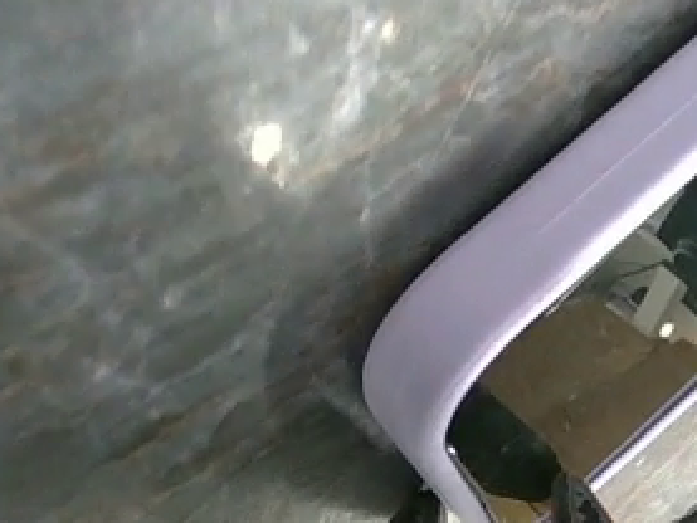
What's the camera depth reading for the spot at 353,119, in millimeters? A rough figure will do. Tell me briefly.
=> That's 85 mm.
Which object lies further away from the lens, the spot at 499,28 or the spot at 622,431? Tell me briefly.
=> Probably the spot at 622,431.
Say the depth of the spot at 620,285. [millimeters] A rough figure will do. Tell me briefly.
=> Close to 112 mm.
How far into the scene is the spot at 338,227, counting from the camera, in millimeters? A rough figure will do. Tell me briefly.
=> Estimated at 93 mm.
